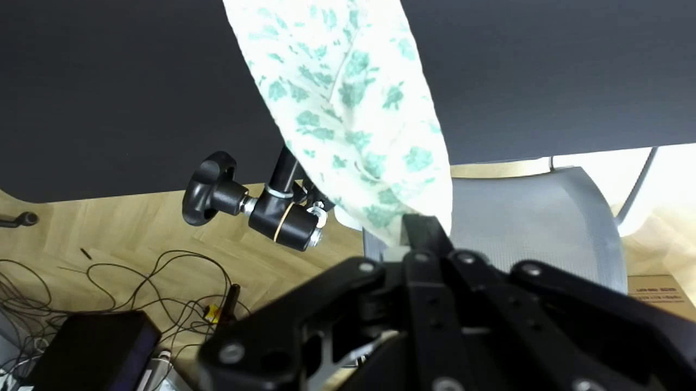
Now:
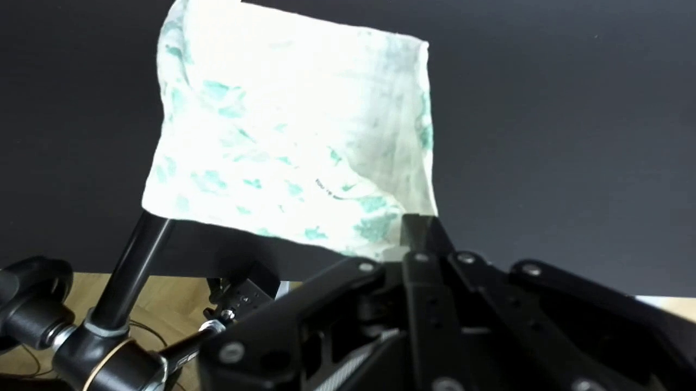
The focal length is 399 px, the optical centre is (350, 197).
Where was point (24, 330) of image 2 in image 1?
[223, 203]
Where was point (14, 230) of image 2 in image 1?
[131, 160]
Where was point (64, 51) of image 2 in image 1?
out of view
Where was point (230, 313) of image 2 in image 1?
[322, 202]
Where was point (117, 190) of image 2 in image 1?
[215, 113]
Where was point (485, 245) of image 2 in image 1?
[530, 118]
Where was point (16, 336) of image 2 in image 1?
[218, 208]
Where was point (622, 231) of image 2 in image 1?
[648, 88]
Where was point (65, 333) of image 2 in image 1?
[251, 202]
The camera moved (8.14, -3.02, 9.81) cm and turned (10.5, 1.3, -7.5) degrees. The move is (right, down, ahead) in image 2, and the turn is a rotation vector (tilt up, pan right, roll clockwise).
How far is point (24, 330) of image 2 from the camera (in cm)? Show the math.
In image 1: (223, 203)
Lens distortion: small
Without the rotation = (223, 203) rotated by (-10.5, -1.3, 7.5) degrees = (206, 259)
Disparity in x = 206 − 24 = 182 px
Pixels from centre = 206 − 350 = -144 px
Depth = (focal length × move right − pixels from centre × move ahead) ÷ disparity = (399 × 8.14 − (-144) × 9.81) ÷ 182 = (3247.86 − (-1412.64)) ÷ 182 = 4660.5 ÷ 182 = 25.6 cm
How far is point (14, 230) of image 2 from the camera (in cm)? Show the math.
In image 1: (131, 160)
Lens distortion: small
Without the rotation = (131, 160) rotated by (-10.5, -1.3, 7.5) degrees = (123, 204)
Disparity in x = 123 − 14 = 109 px
Pixels from centre = 123 − 350 = -227 px
Depth = (focal length × move right − pixels from centre × move ahead) ÷ disparity = (399 × 8.14 − (-227) × 9.81) ÷ 109 = (3247.86 − (-2226.87)) ÷ 109 = 5474.73 ÷ 109 = 50.2 cm
